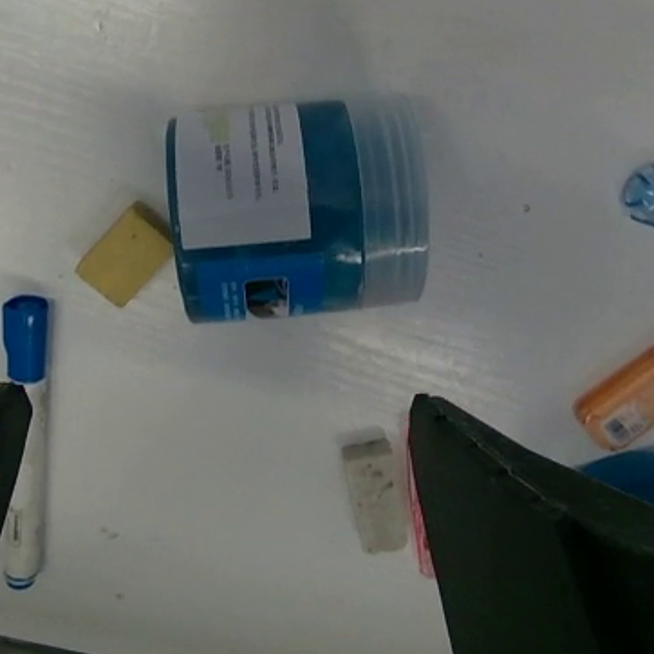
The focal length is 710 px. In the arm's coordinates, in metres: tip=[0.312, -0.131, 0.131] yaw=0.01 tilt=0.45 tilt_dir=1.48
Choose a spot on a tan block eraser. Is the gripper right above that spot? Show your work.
Tan block eraser: at (136, 248)
Where the gripper would land: (211, 300)
Offset right in the image ≈ -0.026 m
Offset up in the image ≈ -0.002 m
Image right, in the arm's axes = (cos(yaw), sin(yaw)) = (cos(0.01), sin(0.01)) = (1.000, 0.010)
Image up, in the arm's axes = (-sin(yaw), cos(yaw)) = (-0.010, 1.000)
Move = offset right * image right + offset up * image up = -0.026 * (1.000, 0.010) + (-0.002) * (-0.010, 1.000) = (-0.026, -0.002) m
Goal = tip + move = (0.312, -0.131) + (-0.026, -0.002) = (0.286, -0.133) m
Length of the move = sqrt((-0.026)^2 + (-0.002)^2) = 0.026 m
Lined up (within 0.02 m)? 0.026 >= 0.02, so no
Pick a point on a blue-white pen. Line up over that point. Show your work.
Blue-white pen: at (28, 315)
Where the gripper would land: (211, 300)
Offset right in the image ≈ -0.067 m
Offset up in the image ≈ -0.027 m
Image right, in the arm's axes = (cos(yaw), sin(yaw)) = (cos(0.01), sin(0.01)) = (1.000, 0.010)
Image up, in the arm's axes = (-sin(yaw), cos(yaw)) = (-0.010, 1.000)
Move = offset right * image right + offset up * image up = -0.067 * (1.000, 0.010) + (-0.027) * (-0.010, 1.000) = (-0.067, -0.028) m
Goal = tip + move = (0.312, -0.131) + (-0.067, -0.028) = (0.245, -0.159) m
Length of the move = sqrt((-0.067)^2 + (-0.028)^2) = 0.073 m
Lined up to begin with (within 0.02 m)? 0.073 >= 0.02, so no
